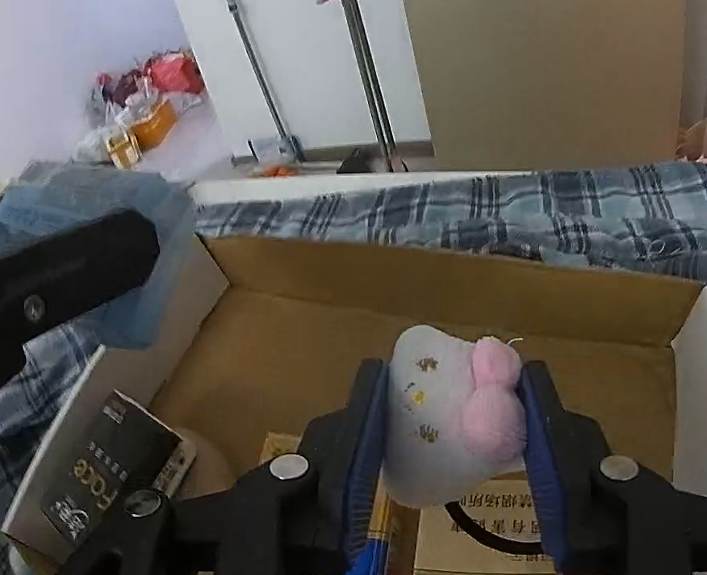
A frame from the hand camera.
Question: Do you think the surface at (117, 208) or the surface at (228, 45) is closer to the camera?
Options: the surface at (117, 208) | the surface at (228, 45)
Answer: the surface at (117, 208)

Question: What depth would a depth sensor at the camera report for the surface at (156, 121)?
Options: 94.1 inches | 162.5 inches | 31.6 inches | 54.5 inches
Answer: 94.1 inches

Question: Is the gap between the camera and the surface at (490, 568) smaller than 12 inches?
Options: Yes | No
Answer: Yes

